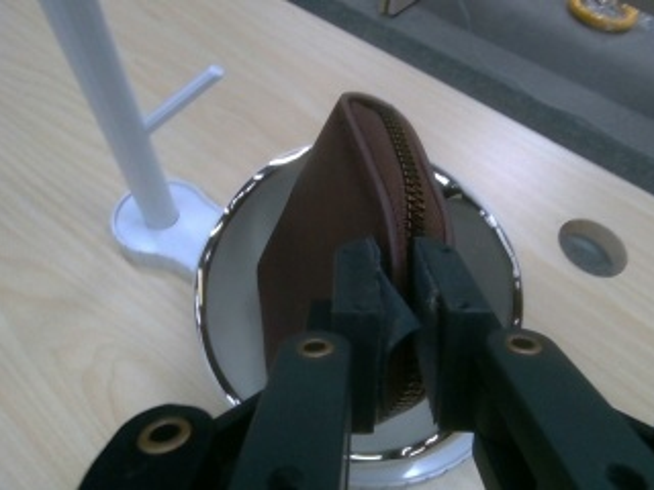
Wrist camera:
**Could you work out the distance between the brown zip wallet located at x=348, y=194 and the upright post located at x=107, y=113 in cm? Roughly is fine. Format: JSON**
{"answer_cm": 13}

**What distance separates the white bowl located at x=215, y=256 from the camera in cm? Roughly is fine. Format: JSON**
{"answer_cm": 18}

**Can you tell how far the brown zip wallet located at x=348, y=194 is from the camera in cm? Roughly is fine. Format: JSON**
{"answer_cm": 14}

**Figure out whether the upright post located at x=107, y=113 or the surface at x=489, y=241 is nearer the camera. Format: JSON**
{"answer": "surface at x=489, y=241"}

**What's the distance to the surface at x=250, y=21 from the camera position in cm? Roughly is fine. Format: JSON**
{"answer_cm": 43}

